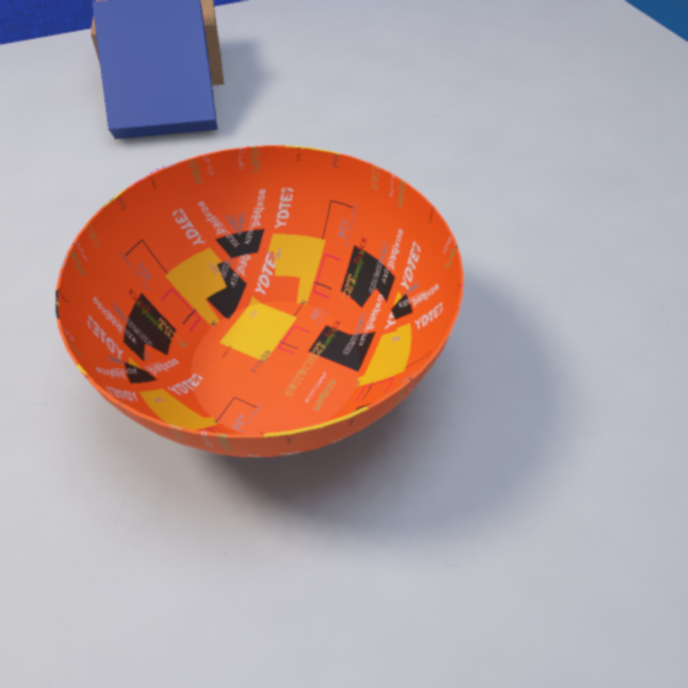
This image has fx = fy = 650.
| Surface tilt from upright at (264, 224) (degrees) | 31 |
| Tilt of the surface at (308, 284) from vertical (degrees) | 43 |
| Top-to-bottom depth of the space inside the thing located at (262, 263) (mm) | 100 |
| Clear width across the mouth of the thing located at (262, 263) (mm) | 236 |
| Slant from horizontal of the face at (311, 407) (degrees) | 0 |
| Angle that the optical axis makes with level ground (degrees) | 51 |
